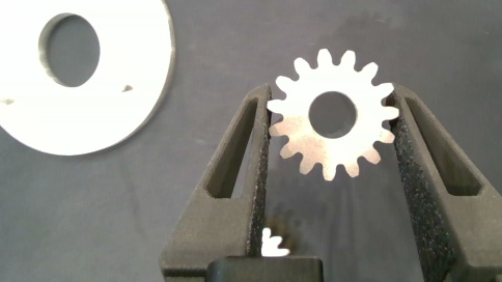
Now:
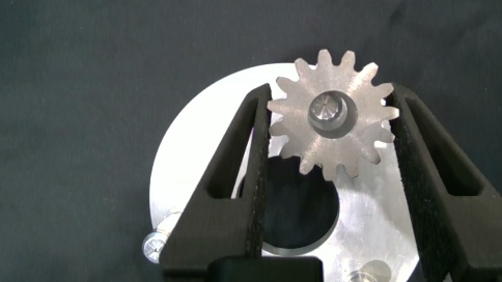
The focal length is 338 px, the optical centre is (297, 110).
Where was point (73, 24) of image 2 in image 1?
out of view
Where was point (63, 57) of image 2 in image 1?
out of view
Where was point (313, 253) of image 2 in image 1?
[97, 75]
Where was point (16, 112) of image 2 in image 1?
out of view
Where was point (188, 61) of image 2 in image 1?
out of view
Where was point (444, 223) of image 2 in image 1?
on the gripper
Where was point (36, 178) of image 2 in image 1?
out of view
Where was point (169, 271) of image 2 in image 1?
on the gripper
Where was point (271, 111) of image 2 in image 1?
on the gripper
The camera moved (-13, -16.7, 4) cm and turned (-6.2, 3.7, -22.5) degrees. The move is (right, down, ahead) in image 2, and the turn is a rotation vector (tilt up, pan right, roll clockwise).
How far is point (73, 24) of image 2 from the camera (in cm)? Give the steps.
Same point in image 1: out of view, so can't triangulate
Depth ≈ 16.9 cm
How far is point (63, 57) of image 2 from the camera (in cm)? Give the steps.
Same point in image 1: out of view, so can't triangulate
Depth ≈ 17.1 cm
